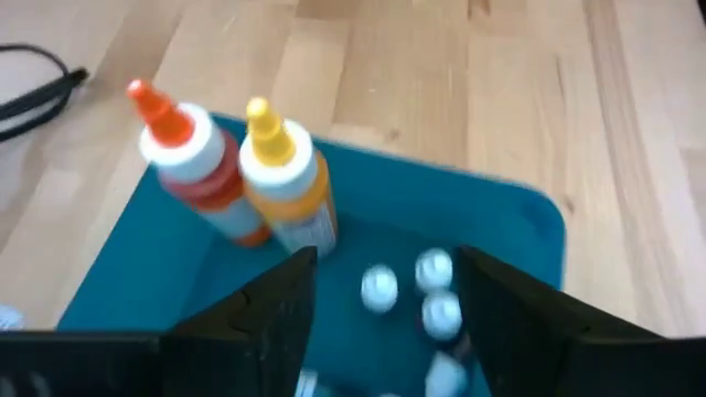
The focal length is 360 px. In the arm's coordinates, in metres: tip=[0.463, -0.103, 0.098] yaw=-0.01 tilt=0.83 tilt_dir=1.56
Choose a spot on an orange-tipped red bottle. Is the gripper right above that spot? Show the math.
Orange-tipped red bottle: pixel (198, 165)
Going straight down, the gripper lands at: (376, 318)
Error right in the picture ≈ -0.070 m
Error up in the picture ≈ 0.041 m
Picture right, in the arm's axes = (cos(yaw), sin(yaw)) = (cos(-0.01), sin(-0.01)) = (1.000, -0.010)
Picture up, in the arm's axes = (-sin(yaw), cos(yaw)) = (0.010, 1.000)
Move = error right * picture right + error up * picture up = -0.070 * (1.000, -0.010) + 0.041 * (0.010, 1.000) = (-0.070, 0.042) m
Target = tip + move = (0.463, -0.103) + (-0.070, 0.042) = (0.393, -0.061) m
Distance to move = sqrt((-0.070)^2 + 0.042^2) = 0.082 m
Lined up (within 0.02 m)? 0.082 >= 0.02, so no
